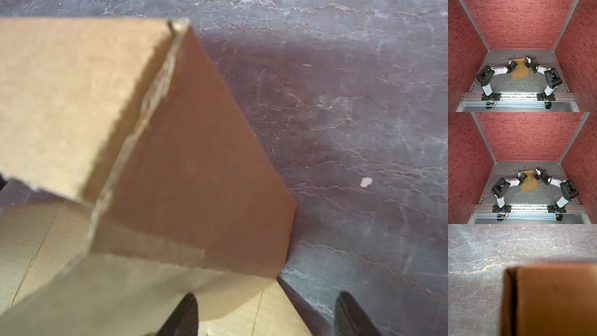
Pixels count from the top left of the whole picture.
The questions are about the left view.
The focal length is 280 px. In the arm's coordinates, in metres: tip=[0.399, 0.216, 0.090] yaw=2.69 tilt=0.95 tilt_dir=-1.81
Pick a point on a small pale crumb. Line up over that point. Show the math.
Small pale crumb: pixel (365, 182)
Spot straight below the gripper: (295, 303)
Offset right in the picture ≈ 0.049 m
Offset up in the picture ≈ 0.064 m
Picture right, in the arm's axes = (cos(yaw), sin(yaw)) = (cos(2.69), sin(2.69)) = (-0.900, 0.436)
Picture up, in the arm's axes = (-sin(yaw), cos(yaw)) = (-0.436, -0.900)
Move = offset right × picture right + offset up × picture up = 0.049 × (-0.900, 0.436) + 0.064 × (-0.436, -0.900) = (-0.072, -0.036) m
Goal = tip + move = (0.399, 0.216) + (-0.072, -0.036) = (0.327, 0.180) m
Length of the move = √((-0.072)² + (-0.036)²) = 0.080 m
Lined up to begin with (within 0.02 m)? 0.080 ≥ 0.02, so no
